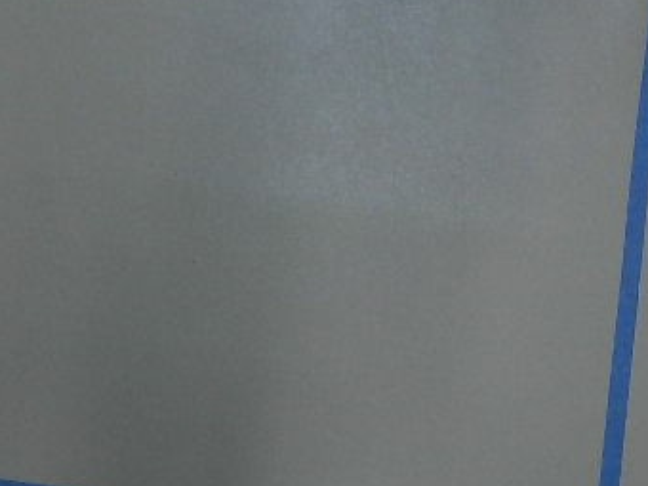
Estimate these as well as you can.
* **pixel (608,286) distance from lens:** 433 mm.
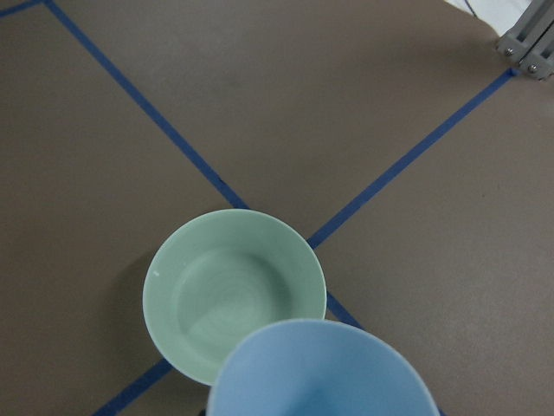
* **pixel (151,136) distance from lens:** 365 mm.
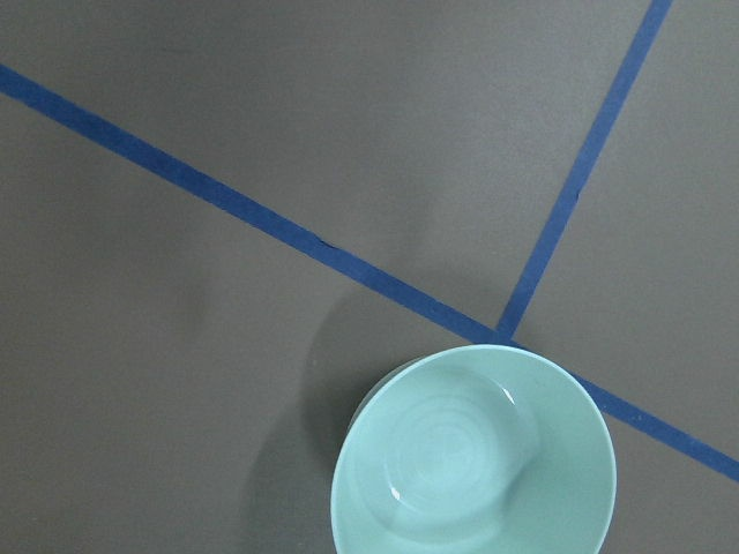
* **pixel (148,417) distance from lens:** 228 mm.
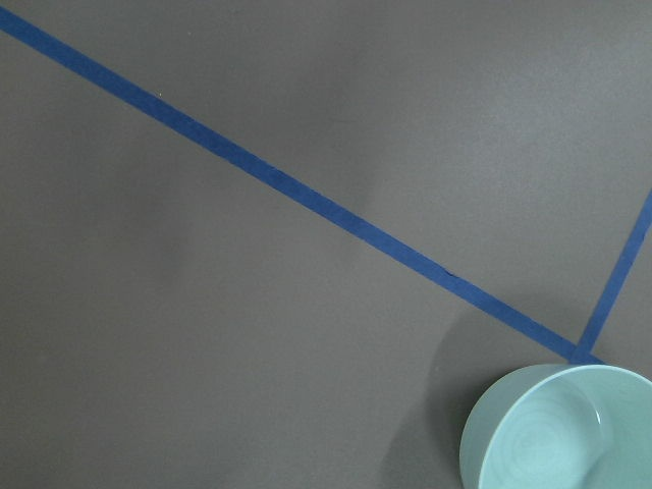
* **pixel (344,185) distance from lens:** 254 mm.
